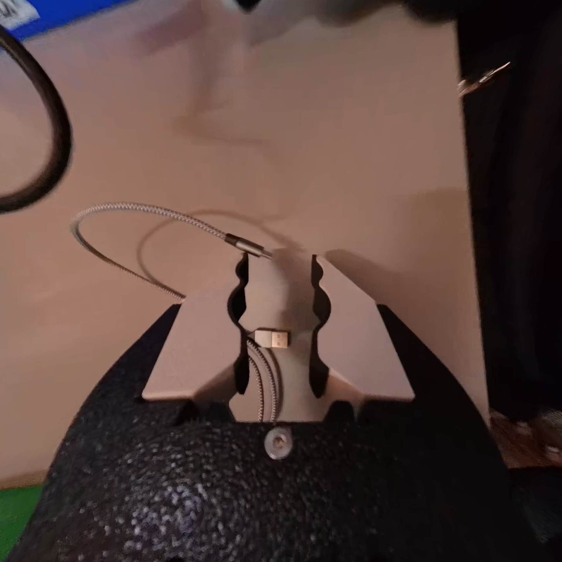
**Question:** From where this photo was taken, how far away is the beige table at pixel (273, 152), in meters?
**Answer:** ~0.179 m

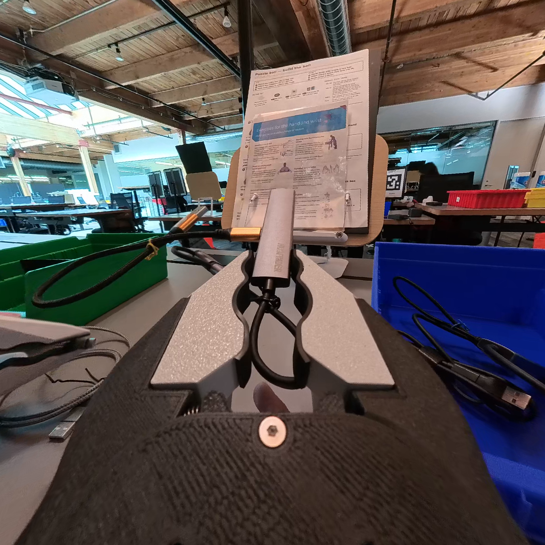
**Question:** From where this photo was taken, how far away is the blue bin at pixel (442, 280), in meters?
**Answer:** ~0.336 m

